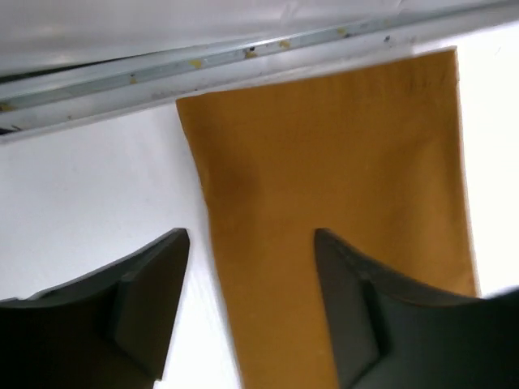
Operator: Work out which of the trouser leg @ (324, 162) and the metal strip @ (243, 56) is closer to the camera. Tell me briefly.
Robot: The trouser leg is in front.
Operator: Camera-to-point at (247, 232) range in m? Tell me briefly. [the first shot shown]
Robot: 0.207 meters from the camera.
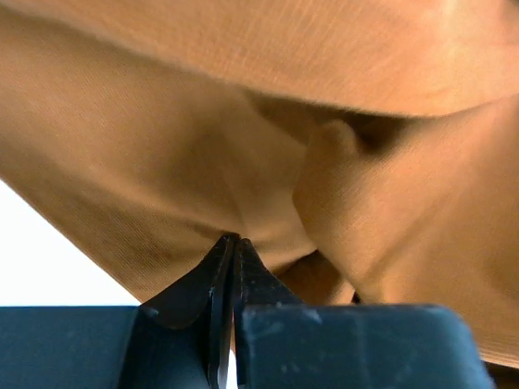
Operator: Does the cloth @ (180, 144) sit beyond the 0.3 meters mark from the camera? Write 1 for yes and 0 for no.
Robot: 0
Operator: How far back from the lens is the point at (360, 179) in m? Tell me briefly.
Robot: It's about 0.140 meters away.
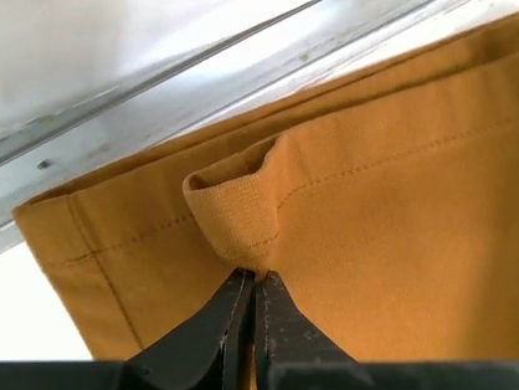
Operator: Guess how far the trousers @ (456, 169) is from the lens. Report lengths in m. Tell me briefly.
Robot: Its depth is about 0.158 meters.
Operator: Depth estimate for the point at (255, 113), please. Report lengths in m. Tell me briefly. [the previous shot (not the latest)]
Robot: The point at (255, 113) sits about 0.143 meters away.
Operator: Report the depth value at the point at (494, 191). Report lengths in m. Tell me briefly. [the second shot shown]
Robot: About 0.173 meters.
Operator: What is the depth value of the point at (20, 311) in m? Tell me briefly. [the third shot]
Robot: Around 0.152 meters.
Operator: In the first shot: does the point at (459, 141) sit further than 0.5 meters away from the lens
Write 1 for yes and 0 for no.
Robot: 0
